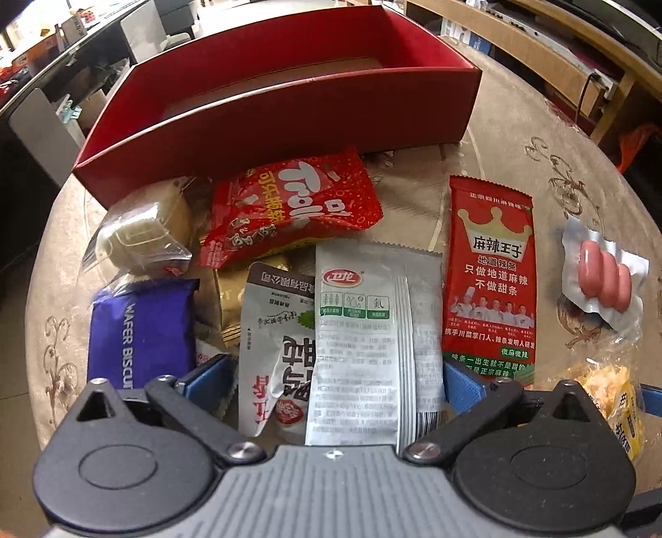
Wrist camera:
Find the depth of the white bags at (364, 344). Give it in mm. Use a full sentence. The distance from the camera to the white bags at (364, 344) is 124 millimeters.
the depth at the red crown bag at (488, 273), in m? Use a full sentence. In this image, the depth of the red crown bag at (488, 273) is roughly 0.155 meters.
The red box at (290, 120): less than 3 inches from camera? No
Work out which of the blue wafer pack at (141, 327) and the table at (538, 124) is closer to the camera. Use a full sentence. Comparing the blue wafer pack at (141, 327) with the table at (538, 124), the nearer to the camera is the blue wafer pack.
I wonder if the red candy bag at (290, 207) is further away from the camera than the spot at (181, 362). Yes
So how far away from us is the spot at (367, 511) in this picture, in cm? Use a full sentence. The camera sees the spot at (367, 511) at a depth of 4.3 centimeters.
